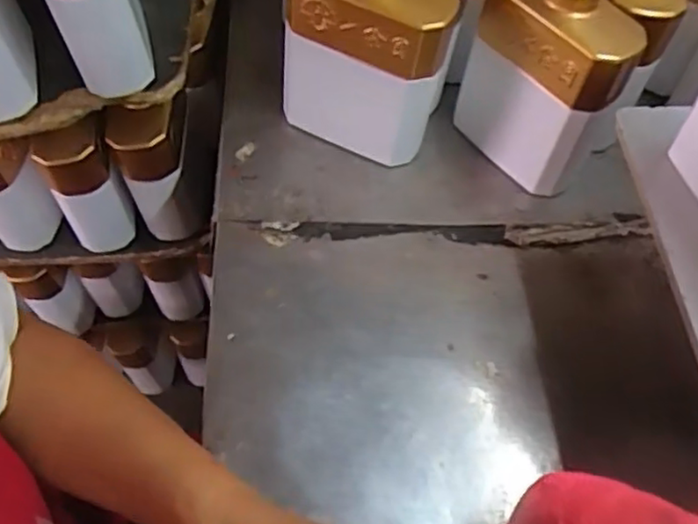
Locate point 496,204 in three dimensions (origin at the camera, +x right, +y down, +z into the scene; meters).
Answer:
(0.112, -0.044, 0.512)

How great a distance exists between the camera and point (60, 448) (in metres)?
0.338

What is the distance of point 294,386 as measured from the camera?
417mm

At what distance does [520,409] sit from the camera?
423 millimetres

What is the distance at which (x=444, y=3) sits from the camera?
42.9 cm

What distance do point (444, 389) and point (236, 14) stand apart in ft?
1.380

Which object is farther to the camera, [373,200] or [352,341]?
[373,200]

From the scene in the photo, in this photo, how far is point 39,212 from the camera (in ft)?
2.105

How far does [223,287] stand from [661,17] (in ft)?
1.113

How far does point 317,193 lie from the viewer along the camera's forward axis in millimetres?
506

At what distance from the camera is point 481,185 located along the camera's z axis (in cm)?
52.2

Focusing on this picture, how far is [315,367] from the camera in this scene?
0.425 metres

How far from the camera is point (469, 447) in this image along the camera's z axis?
1.319ft

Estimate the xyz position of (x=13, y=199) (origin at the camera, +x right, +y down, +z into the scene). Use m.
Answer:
(-0.310, -0.058, 0.624)

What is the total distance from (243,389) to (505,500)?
0.169m

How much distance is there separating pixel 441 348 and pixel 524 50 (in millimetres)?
206

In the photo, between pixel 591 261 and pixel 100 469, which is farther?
pixel 591 261

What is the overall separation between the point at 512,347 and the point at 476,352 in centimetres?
2.6

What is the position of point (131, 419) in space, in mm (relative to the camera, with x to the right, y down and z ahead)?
(-111, 80, 344)

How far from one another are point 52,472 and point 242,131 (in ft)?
0.952

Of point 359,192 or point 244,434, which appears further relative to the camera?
point 359,192

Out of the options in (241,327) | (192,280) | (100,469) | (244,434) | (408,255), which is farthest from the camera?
(192,280)

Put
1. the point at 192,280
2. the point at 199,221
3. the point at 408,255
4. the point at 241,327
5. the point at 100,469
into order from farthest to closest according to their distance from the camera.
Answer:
1. the point at 192,280
2. the point at 199,221
3. the point at 408,255
4. the point at 241,327
5. the point at 100,469
